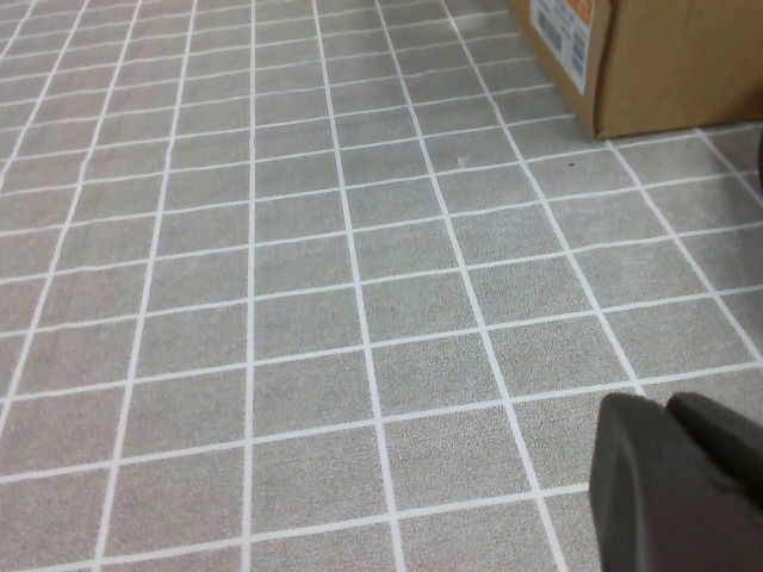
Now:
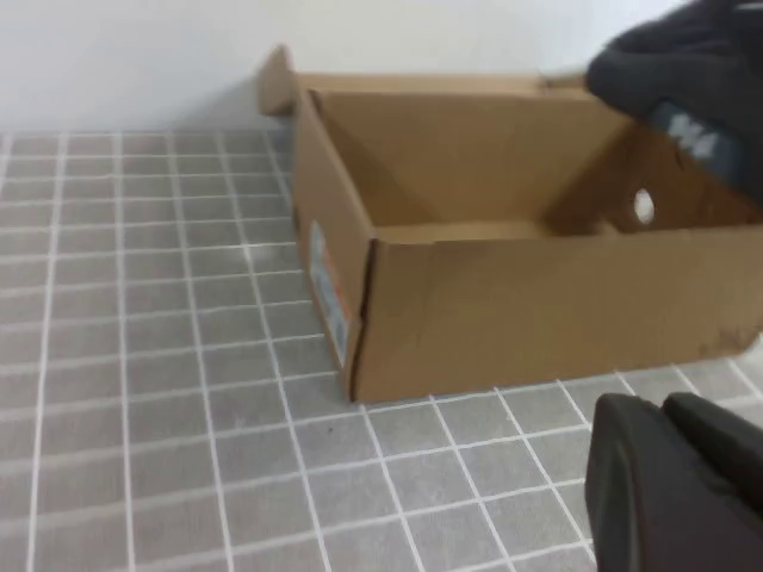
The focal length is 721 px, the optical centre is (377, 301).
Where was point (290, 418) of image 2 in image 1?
[521, 157]
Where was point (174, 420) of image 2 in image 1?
[390, 164]
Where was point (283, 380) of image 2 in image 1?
[508, 126]
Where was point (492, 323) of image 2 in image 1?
out of view
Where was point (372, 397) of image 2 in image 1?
[621, 129]
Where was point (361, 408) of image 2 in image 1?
[608, 144]
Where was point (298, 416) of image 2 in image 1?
[530, 155]
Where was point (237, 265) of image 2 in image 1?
[444, 35]
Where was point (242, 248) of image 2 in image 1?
[448, 21]
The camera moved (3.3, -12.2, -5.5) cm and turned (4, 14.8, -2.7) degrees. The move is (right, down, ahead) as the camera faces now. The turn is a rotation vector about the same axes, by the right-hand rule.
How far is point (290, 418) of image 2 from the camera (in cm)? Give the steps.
Same point in image 1: (521, 157)
Lens distortion: small
Without the rotation = (521, 157) rotated by (-4, -14.8, 2.7) degrees = (338, 213)
Shift in y = 213 - 418 = -205 px
Pixels from centre = 213 - 301 = -88 px
Depth = (focal length * move down - pixels from centre * move ahead) / shift = (721 * (-12.2) - (-88) * (-5.5)) / (-205) = (-8796.2 - 484) / (-205) = -9280.2 / (-205) = 45.3 cm
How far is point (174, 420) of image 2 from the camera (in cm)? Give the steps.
Same point in image 1: (390, 164)
Lens distortion: small
Without the rotation = (390, 164) rotated by (-4, -14.8, 2.7) degrees = (207, 209)
Shift in y = 209 - 420 = -211 px
Pixels from centre = 209 - 301 = -92 px
Depth = (focal length * move down - pixels from centre * move ahead) / shift = (721 * (-12.2) - (-92) * (-5.5)) / (-211) = (-8796.2 - 506) / (-211) = -9302.2 / (-211) = 44.1 cm
